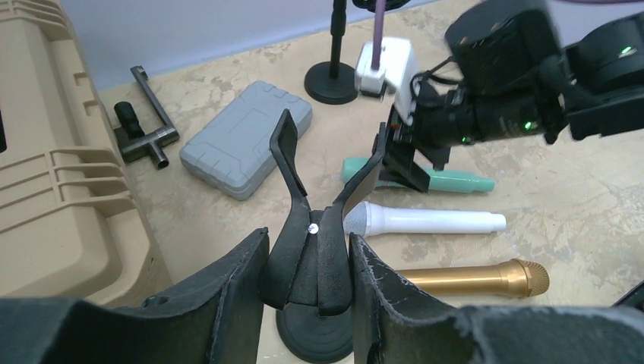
Is the gap between the camera and the surface at (247, 39) smaller than 90 cm? Yes.
Is the gap between the camera and the surface at (505, 285) smaller than 60 cm? Yes.
Is the gap between the camera and the surface at (418, 172) smaller than 50 cm? Yes.
Is the gap between the camera and the surface at (191, 337) smaller than 6.5 cm? Yes.
Is the gap between the camera and the surface at (454, 183) smaller than 24 cm? No.
Is the gap between the camera and the surface at (220, 184) smaller than 20 cm? No.
Can you measure the surface at (191, 337) to the surface at (247, 39) in cm? Just the number. 72.6
Camera-to-surface at (465, 78) range in cm? Just the number. 26.9
